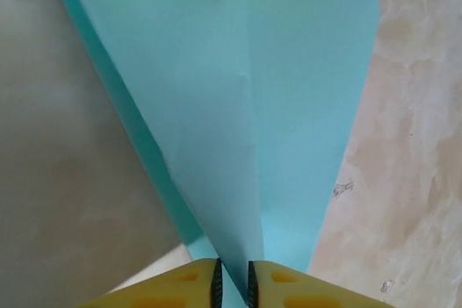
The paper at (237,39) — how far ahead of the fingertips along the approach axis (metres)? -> 0.035
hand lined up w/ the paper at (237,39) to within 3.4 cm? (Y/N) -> N.
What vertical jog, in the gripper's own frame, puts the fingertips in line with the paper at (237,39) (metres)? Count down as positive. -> -0.057
